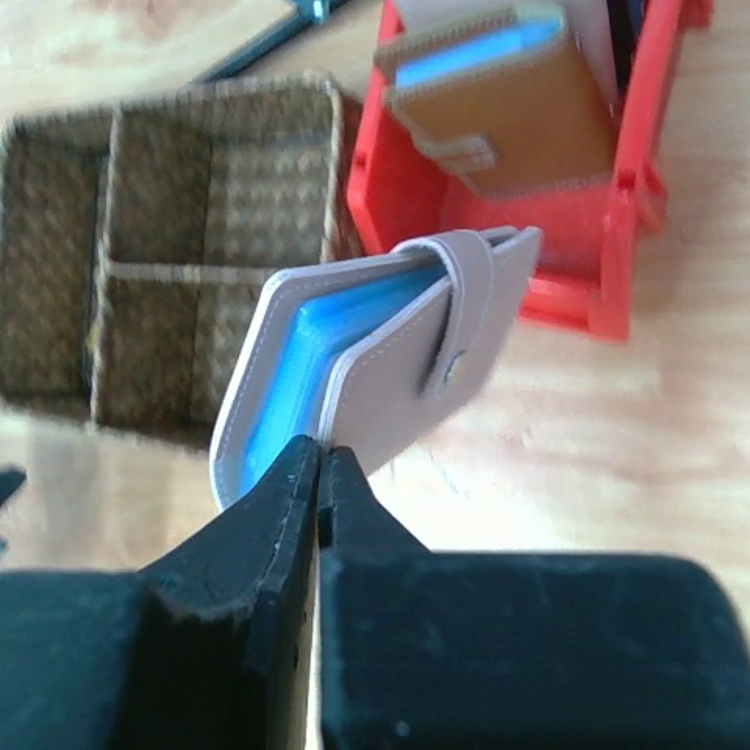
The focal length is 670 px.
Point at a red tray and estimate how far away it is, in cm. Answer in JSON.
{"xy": [411, 202], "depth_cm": 32.3}
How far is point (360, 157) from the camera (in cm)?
29.4
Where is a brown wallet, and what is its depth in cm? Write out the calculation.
Location: (508, 121)
Edge pixels: (410, 131), (594, 81)
Span in the image = sqrt((594 - 410)**2 + (131 - 81)**2) = 191 px
True span ~ 7.3 cm
Distance from the camera = focal length * true span / span in the image = 670 * 7.3 / 191 = 25.6 cm
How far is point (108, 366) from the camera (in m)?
0.387
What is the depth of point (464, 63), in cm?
24.7
